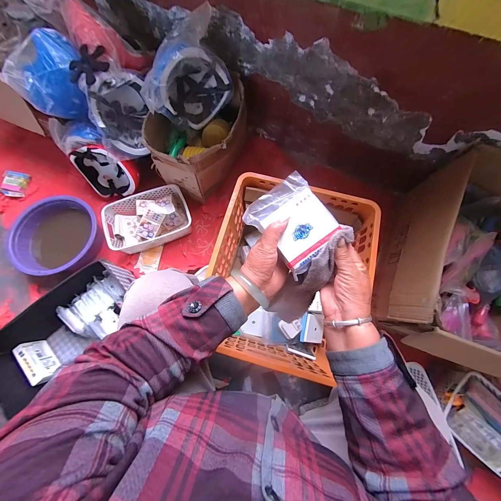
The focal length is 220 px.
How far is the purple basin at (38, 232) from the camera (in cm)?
81.8
